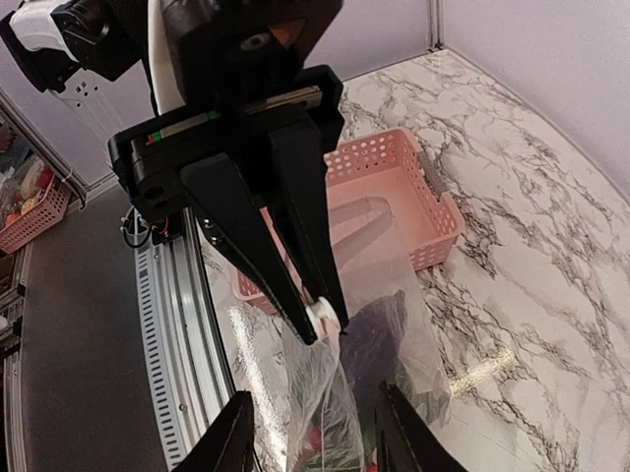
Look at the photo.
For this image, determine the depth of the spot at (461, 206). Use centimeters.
It's about 49 centimeters away.
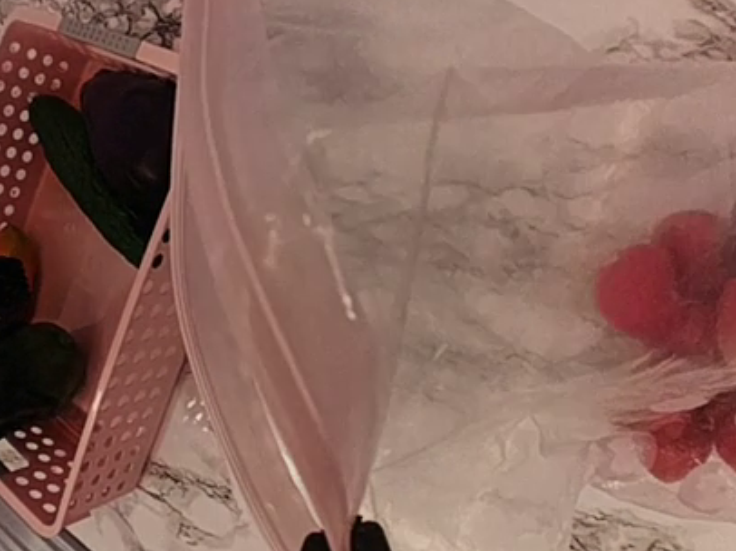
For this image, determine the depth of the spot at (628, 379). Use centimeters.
It's about 29 centimeters away.
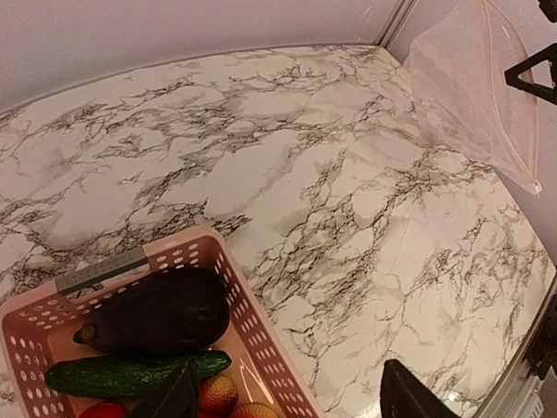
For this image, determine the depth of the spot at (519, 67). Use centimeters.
It's about 25 centimeters away.
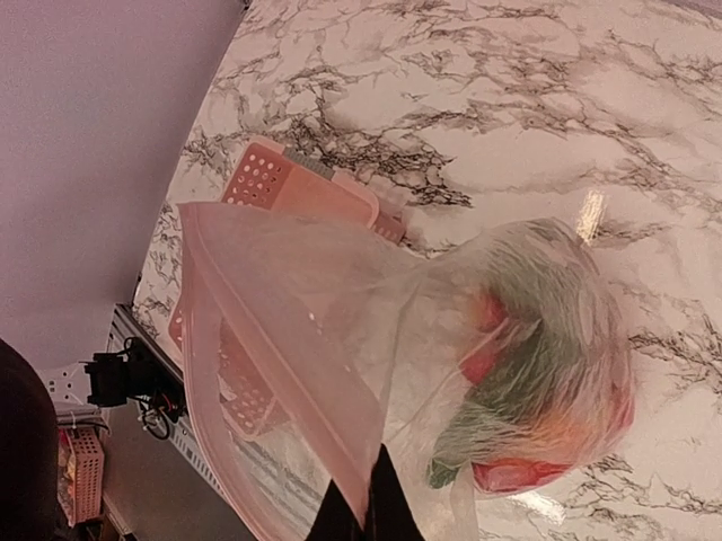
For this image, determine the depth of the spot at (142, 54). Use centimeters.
It's about 58 centimeters away.
